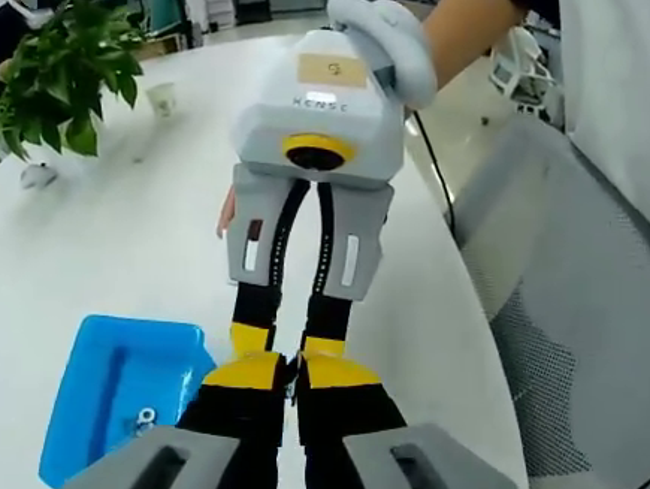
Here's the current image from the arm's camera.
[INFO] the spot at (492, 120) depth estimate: 223 centimeters
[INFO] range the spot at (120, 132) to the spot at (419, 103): 74 centimeters
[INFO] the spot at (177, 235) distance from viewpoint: 37 centimeters
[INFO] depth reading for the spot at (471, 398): 22 centimeters
